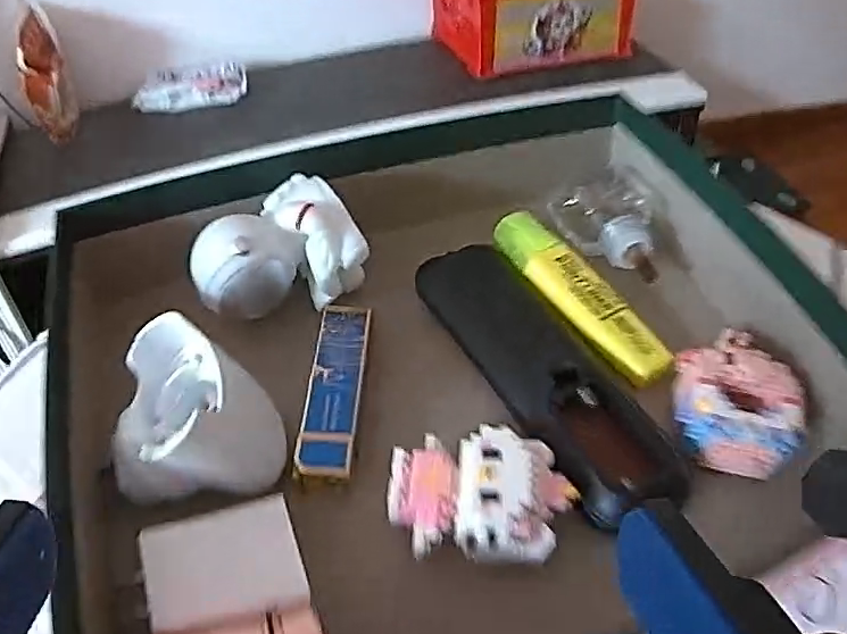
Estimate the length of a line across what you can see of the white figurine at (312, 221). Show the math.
True span ≈ 5.4 cm
Endpoints: (288, 178), (350, 291)
Span in pixels = √((350 - 288)² + (291 - 178)²) = 129 px
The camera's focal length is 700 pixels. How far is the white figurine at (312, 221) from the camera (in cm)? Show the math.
Depth = focal length × true span / span in pixels = 700 × 5.4 / 129 = 29.3 cm
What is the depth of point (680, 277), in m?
0.302
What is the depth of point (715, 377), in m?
0.232
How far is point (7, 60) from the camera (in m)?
1.072
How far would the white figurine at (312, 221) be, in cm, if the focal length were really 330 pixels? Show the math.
Depth = focal length × true span / span in pixels = 330 × 5.4 / 129 = 13.8 cm
